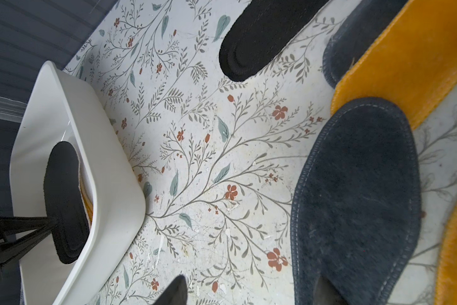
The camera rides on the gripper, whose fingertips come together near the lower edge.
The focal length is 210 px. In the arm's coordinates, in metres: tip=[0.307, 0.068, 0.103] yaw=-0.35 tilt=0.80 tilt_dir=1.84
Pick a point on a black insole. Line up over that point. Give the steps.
Black insole: pixel (61, 179)
Spot straight below the gripper: (310, 252)
Gap right in the picture ~ -0.432 m
Gap up in the picture ~ 0.073 m
Picture right, in the arm's axes = (cos(yaw), sin(yaw)) = (cos(-0.35), sin(-0.35)) = (0.939, -0.343)
Picture up, in the arm's axes = (-sin(yaw), cos(yaw)) = (0.343, 0.939)
Move = gap right * picture right + gap up * picture up = -0.432 * (0.939, -0.343) + 0.073 * (0.343, 0.939) = (-0.381, 0.217) m
New position = tip + move = (0.307, 0.068) + (-0.381, 0.217) = (-0.074, 0.285) m
Length of the move = sqrt((-0.381)**2 + 0.217**2) = 0.438 m
Lined up before the move (within 0.02 m)? 0.438 >= 0.02, so no
